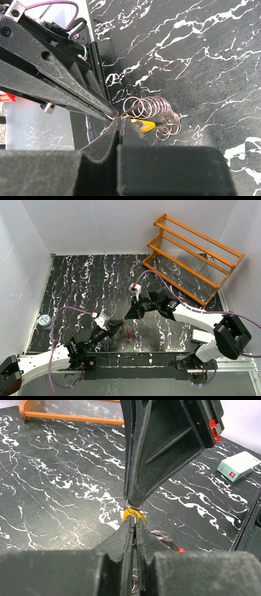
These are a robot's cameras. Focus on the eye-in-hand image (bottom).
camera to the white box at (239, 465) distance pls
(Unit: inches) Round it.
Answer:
It's about 17 in away.
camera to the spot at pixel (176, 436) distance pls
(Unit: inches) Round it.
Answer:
It's about 6 in away.
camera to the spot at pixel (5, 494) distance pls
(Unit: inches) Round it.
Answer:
It's about 13 in away.
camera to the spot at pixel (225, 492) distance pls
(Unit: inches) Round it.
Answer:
It's about 16 in away.
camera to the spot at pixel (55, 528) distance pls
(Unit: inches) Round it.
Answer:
It's about 12 in away.
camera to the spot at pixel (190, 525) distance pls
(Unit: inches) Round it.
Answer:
It's about 13 in away.
